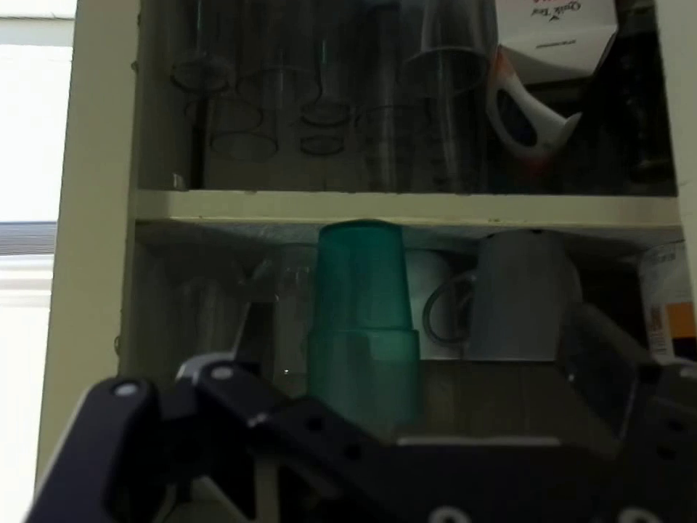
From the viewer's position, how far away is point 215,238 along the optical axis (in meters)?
0.426

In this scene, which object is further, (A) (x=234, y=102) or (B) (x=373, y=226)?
(A) (x=234, y=102)

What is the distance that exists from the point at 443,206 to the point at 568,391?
39.8cm

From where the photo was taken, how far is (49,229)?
656mm

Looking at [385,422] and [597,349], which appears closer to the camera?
[597,349]

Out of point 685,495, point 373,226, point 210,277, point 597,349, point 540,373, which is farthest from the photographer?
point 540,373

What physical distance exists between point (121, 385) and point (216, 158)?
625mm

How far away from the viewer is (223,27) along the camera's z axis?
21.47 inches

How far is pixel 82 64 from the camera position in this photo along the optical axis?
0.363 meters

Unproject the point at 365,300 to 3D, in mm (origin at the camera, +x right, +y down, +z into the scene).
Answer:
(12, 28, 379)

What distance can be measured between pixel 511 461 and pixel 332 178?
2.087 feet

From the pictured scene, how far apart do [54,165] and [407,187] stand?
1.577ft

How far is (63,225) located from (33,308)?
36.9cm

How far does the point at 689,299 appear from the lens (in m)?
0.451

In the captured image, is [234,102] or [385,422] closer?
[385,422]

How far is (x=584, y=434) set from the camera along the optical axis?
667 mm

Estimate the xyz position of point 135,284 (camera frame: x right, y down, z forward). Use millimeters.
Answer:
(-159, 17, 388)

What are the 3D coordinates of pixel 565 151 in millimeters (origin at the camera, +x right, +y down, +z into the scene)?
(229, -117, 583)

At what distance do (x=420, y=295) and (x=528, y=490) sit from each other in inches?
14.63

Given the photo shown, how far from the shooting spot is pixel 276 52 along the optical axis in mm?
575

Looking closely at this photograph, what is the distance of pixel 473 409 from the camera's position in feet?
2.156

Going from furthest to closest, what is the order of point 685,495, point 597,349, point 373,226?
point 373,226 > point 597,349 > point 685,495

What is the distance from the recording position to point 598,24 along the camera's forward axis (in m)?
0.468
